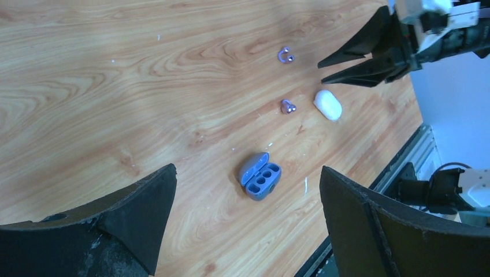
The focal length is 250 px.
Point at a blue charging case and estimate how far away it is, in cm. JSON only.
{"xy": [260, 172], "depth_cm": 36.2}
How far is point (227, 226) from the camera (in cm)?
34.6
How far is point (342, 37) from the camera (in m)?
0.545
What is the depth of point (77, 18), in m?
0.262
